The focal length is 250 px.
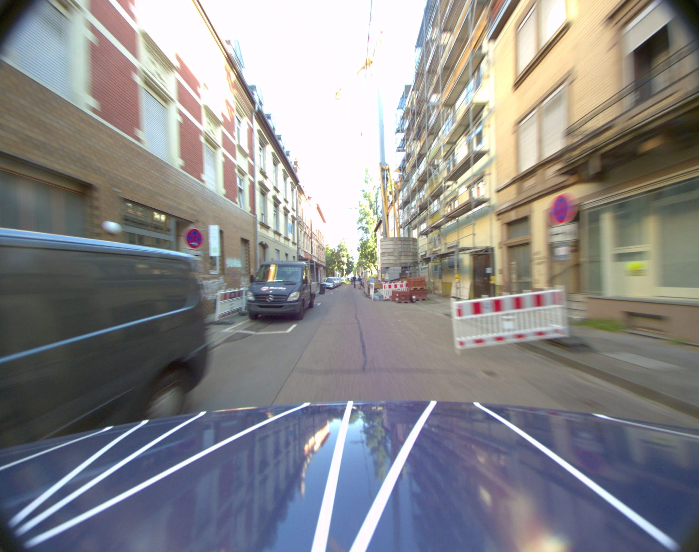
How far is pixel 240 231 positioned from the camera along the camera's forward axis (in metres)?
13.0

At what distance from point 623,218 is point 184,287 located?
31.6ft

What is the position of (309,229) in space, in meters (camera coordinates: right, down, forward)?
(-5.87, -6.94, 34.52)

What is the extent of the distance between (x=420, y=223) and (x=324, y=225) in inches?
1444

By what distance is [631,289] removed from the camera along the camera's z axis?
596 centimetres

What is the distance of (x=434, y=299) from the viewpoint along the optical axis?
1514 centimetres

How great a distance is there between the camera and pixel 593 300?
21.4ft

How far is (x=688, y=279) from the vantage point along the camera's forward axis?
5.04m

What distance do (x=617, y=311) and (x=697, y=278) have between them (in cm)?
134

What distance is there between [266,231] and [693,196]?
17.7m

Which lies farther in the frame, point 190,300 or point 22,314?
point 190,300

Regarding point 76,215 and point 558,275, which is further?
point 558,275

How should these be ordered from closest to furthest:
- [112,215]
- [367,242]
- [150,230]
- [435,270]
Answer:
[112,215]
[150,230]
[435,270]
[367,242]

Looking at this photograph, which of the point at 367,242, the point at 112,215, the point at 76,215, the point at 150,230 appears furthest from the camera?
the point at 367,242

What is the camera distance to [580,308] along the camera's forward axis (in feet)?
22.7

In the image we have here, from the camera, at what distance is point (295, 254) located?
2601cm

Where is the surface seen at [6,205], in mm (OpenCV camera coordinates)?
(-6158, -1303, 4394)

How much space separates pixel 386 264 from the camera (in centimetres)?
1879

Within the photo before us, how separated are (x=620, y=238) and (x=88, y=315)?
32.8ft

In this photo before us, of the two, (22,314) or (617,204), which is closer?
(22,314)

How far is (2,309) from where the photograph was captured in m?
1.35

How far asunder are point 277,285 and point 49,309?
25.2 feet

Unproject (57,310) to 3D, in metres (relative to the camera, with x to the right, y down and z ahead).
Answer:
(-1.93, 0.21, 1.61)
